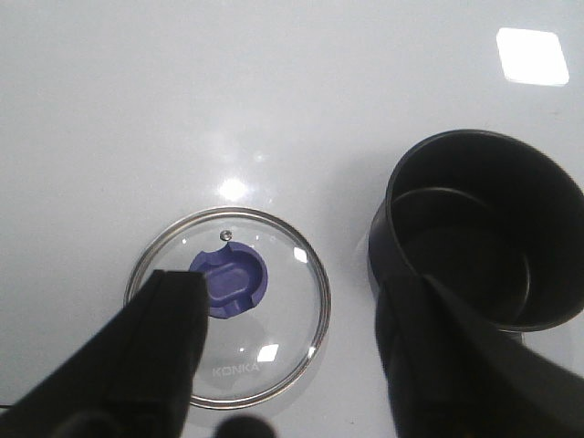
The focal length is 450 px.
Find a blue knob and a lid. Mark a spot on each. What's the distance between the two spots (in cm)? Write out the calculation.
Blue knob: pixel (234, 269), depth ~ 35.1 cm
Lid: pixel (265, 273), depth ~ 34.5 cm
Gap in the image plane ~ 2.5 cm
Depth gap = 35.1 - 34.5 = 0.6 cm
Total distance = sqrt(gap in the image plane**2 + depth gap**2) = sqrt(2.5**2 + 0.6**2) = 2.6 cm
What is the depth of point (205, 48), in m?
0.527
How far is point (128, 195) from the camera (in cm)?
42.7
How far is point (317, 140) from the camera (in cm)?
48.0
